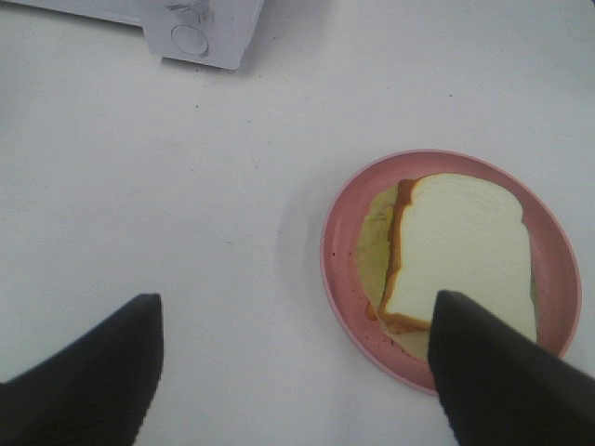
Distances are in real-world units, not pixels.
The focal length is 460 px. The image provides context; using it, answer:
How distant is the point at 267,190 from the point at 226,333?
0.433ft

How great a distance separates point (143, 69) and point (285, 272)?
0.878 ft

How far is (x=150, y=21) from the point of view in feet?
1.43

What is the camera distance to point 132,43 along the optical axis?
503 millimetres

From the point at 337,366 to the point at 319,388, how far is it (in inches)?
0.85

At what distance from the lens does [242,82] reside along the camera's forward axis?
0.49 metres

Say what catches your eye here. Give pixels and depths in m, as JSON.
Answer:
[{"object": "sandwich", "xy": [456, 252], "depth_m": 0.353}, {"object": "pink plate", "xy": [339, 233], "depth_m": 0.401}]

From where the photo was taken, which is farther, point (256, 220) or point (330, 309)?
point (256, 220)

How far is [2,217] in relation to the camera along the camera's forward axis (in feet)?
1.33

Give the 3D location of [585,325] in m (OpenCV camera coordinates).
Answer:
(0.233, 0.098, 0.380)

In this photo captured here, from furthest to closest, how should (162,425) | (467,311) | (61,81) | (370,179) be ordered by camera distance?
(61,81)
(370,179)
(162,425)
(467,311)

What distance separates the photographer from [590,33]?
21.51 inches

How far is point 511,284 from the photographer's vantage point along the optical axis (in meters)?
0.34

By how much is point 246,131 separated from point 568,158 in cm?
31.7

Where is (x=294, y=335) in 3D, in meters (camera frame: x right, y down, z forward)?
(-0.003, 0.103, 0.366)

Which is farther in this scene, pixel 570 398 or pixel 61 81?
pixel 61 81

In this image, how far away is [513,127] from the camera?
47.5 cm

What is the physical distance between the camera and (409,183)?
38.8cm
